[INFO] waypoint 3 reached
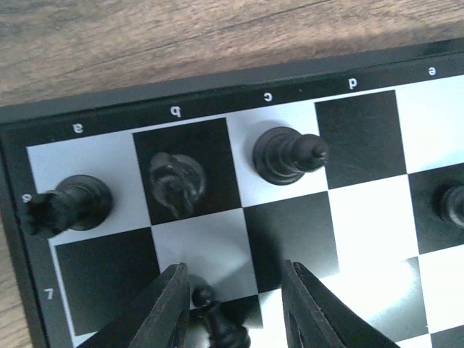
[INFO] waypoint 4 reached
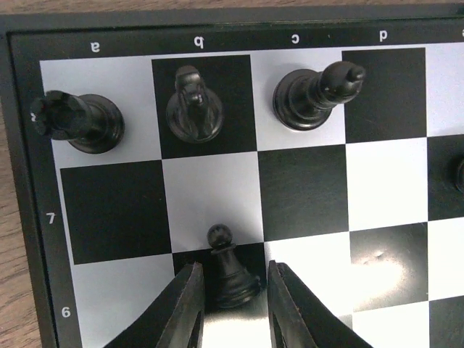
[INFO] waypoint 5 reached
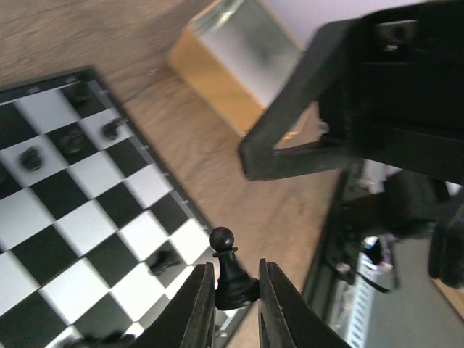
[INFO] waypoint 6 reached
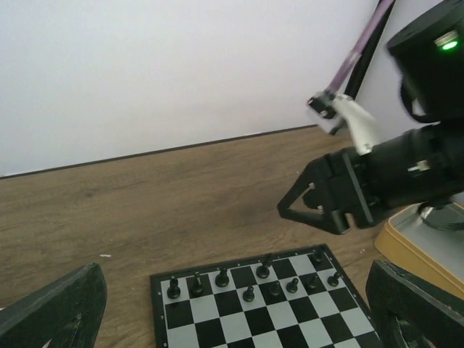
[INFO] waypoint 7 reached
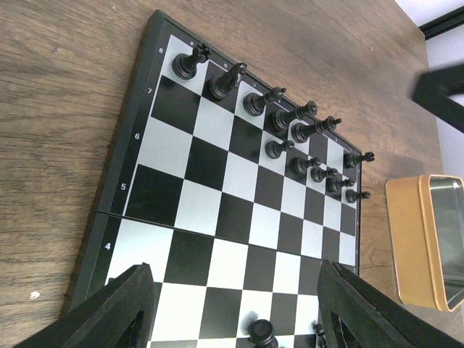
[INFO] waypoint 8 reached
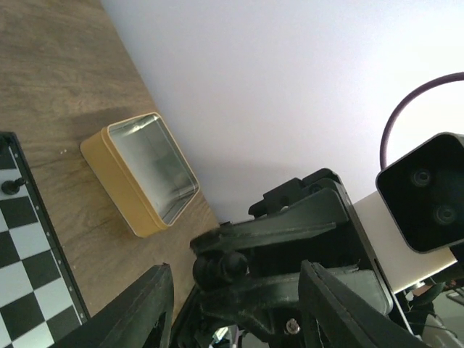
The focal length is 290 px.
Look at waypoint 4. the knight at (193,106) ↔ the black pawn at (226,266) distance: 5.5 centimetres
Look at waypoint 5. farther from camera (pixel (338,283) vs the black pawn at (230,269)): pixel (338,283)
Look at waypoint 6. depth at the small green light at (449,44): 15.5 centimetres
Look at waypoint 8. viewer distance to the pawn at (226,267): 9.6 centimetres
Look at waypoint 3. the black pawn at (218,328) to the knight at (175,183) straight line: 6.2 centimetres
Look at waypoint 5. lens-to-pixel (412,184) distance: 35.5 centimetres
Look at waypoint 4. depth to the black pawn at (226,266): 9.3 centimetres
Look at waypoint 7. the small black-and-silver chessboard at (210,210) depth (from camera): 19.7 centimetres
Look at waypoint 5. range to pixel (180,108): 33.5 centimetres
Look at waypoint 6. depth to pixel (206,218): 50.2 centimetres
